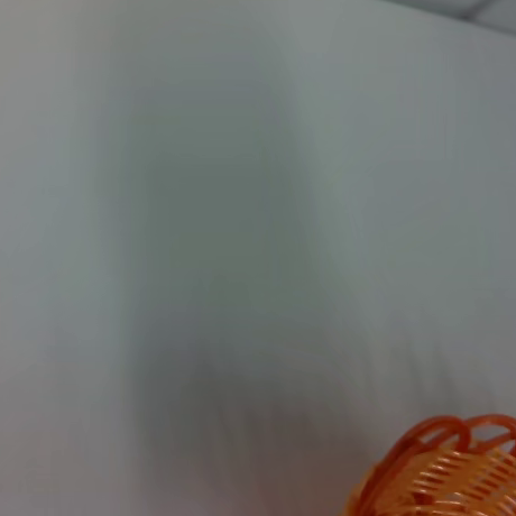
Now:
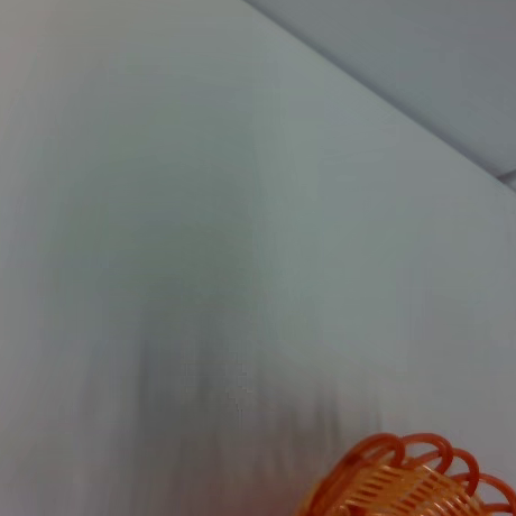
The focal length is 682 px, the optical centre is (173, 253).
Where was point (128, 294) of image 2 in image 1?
[27, 299]
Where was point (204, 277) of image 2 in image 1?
[111, 251]
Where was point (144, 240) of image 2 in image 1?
[34, 238]
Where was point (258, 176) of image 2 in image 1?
[155, 121]
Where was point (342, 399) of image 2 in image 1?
[292, 319]
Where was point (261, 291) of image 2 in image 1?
[180, 241]
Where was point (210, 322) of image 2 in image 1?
[126, 294]
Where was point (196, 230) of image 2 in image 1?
[92, 206]
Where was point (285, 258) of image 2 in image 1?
[202, 198]
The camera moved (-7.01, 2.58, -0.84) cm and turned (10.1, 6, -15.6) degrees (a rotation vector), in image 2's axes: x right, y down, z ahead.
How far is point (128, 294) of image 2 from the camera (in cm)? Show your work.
Match in image 1: (27, 299)
Lens distortion: small
With the camera's turn undone = (27, 299) rotated by (-10.1, -6, 15.6) degrees = (-78, 370)
Parallax in x = -78 - 128 = -206 px
Pixels from centre = -78 - 173 = -251 px
Depth = (focal length × move right - pixels from centre × move ahead) / parallax = (682 × (-7.01) - (-251) × (-0.84)) / (-206) = (-4780.82 - 210.84) / (-206) = -4991.66 / (-206) = 24.2 cm
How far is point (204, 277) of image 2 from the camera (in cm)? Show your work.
Match in image 1: (111, 251)
Lens distortion: small
With the camera's turn undone = (111, 251) rotated by (-10.1, -6, 15.6) degrees = (24, 345)
Parallax in x = 24 - 204 = -180 px
Pixels from centre = 24 - 173 = -149 px
Depth = (focal length × move right - pixels from centre × move ahead) / parallax = (682 × (-7.01) - (-149) × (-0.84)) / (-180) = (-4780.82 - 125.16) / (-180) = -4905.98 / (-180) = 27.3 cm
